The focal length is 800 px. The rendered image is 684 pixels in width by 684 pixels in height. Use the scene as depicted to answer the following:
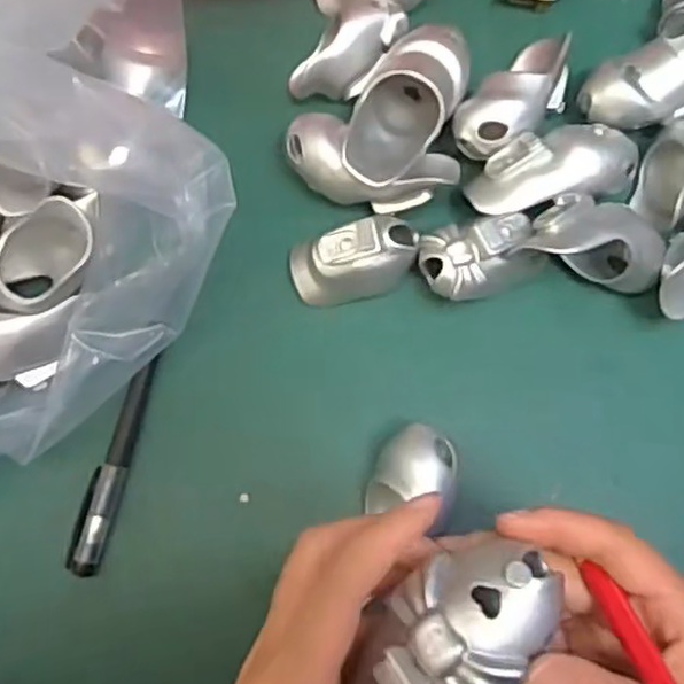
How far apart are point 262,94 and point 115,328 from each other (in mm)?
140

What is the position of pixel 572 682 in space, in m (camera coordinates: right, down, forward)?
(0.064, 0.093, 0.232)

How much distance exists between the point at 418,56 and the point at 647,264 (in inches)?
5.56

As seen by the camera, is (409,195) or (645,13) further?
(645,13)

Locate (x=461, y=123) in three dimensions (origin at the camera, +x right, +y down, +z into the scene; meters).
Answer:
(0.056, -0.102, 0.364)

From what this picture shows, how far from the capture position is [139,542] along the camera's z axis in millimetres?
358

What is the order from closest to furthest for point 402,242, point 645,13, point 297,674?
1. point 297,674
2. point 402,242
3. point 645,13

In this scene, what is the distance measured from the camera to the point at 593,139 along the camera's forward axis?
0.36 m

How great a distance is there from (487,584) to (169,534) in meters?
0.17

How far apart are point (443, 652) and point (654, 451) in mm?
172

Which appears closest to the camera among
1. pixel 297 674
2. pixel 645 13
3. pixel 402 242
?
pixel 297 674

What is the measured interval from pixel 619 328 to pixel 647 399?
0.03 metres

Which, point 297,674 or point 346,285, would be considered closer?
point 297,674

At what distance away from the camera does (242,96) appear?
1.284ft

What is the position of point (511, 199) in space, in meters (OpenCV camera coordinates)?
(0.077, -0.065, 0.357)

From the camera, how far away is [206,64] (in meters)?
0.40

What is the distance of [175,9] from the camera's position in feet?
1.30

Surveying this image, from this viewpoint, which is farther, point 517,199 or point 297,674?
point 517,199

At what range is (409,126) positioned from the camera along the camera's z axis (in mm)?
378

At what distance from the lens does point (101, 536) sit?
1.130 feet

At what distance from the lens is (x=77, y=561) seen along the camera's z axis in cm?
33.9

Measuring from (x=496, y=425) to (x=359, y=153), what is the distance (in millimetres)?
137

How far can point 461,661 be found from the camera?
0.23m
